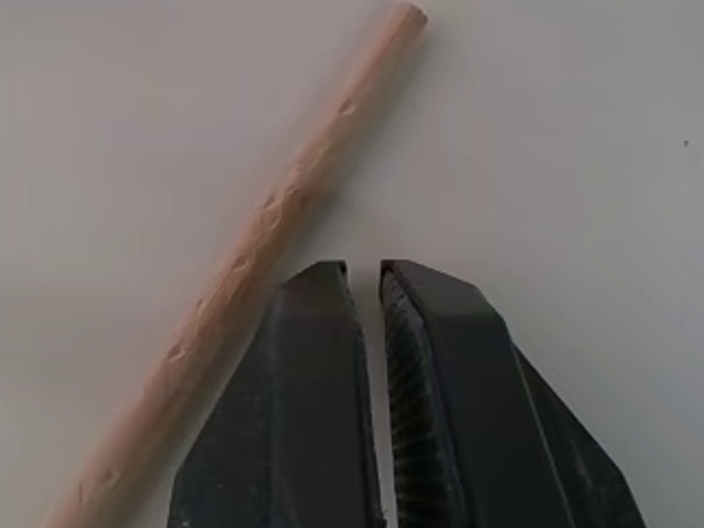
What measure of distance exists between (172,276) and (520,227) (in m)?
0.04

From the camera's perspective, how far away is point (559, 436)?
72mm

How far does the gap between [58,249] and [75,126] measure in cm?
1.7

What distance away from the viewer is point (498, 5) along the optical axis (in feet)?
0.37

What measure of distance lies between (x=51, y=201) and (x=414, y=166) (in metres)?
0.05

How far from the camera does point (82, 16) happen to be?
4.74 inches

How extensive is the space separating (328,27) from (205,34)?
17mm

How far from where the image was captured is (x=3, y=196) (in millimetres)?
115

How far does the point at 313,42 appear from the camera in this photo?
0.12 m

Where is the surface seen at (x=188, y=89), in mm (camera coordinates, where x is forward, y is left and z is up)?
(115, 22, 23)

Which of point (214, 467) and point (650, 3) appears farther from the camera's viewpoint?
point (650, 3)

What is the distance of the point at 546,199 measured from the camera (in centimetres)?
10.8

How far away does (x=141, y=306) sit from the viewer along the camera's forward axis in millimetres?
109

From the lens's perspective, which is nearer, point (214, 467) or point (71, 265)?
point (214, 467)

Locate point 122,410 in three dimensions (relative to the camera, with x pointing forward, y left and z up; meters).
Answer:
(0.106, 0.028, -0.018)

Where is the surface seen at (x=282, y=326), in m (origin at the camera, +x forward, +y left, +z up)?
(0.078, 0.006, -0.006)

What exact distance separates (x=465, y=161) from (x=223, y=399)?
0.05 m

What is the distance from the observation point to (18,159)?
116 millimetres

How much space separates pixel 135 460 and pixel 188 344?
0.050 ft

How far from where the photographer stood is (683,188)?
10.7cm
